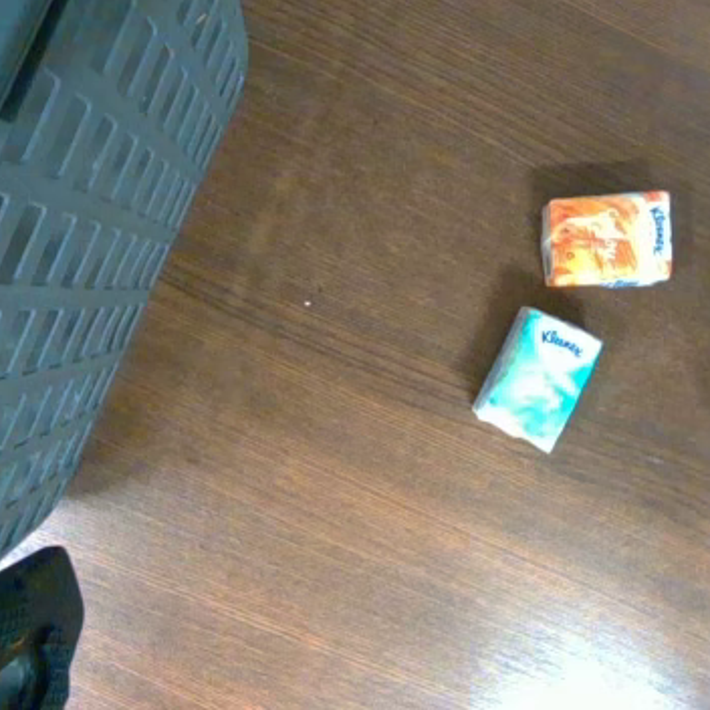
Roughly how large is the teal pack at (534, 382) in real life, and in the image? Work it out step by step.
Actual size: about 7.5 cm
Edges: (509, 434), (565, 323)
Size in pixels = sqrt((565 - 509)^2 + (434 - 323)^2) = 124 px
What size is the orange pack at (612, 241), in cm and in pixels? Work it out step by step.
Actual size: about 7.8 cm
Edges: (542, 246), (671, 237)
Size in pixels = sqrt((671 - 542)^2 + (246 - 237)^2) = 129 px
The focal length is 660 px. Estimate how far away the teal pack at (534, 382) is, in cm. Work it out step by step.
Depth = focal length * actual size / size in pixels = 660 * 7.5 / 124 = 39.9 cm
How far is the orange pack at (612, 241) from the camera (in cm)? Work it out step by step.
Depth = focal length * actual size / size in pixels = 660 * 7.8 / 129 = 39.9 cm
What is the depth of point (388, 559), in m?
0.425
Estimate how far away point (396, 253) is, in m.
0.419
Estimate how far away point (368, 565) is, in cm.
42.5
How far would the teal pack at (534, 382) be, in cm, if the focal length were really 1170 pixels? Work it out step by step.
Depth = focal length * actual size / size in pixels = 1170 * 7.5 / 124 = 70.8 cm
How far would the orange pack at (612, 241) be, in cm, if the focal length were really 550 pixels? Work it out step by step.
Depth = focal length * actual size / size in pixels = 550 * 7.8 / 129 = 33.3 cm
